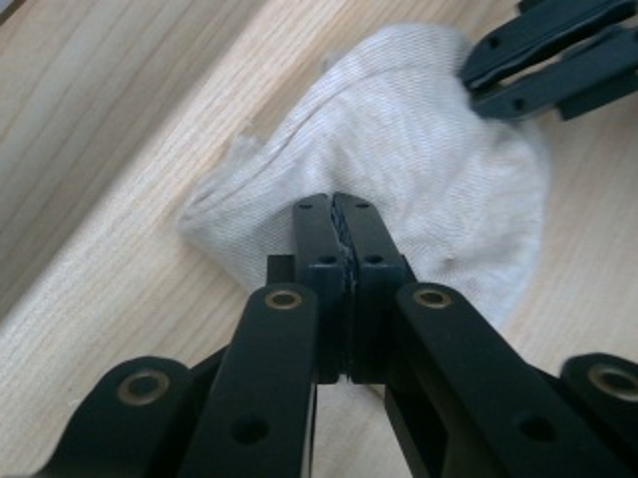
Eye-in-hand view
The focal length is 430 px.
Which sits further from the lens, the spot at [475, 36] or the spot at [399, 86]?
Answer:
The spot at [475, 36].
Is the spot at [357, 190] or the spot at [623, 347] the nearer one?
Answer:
The spot at [357, 190].
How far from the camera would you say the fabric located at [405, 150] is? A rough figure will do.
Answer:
Roughly 10 centimetres.
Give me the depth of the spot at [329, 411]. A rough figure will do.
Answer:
Roughly 12 centimetres.
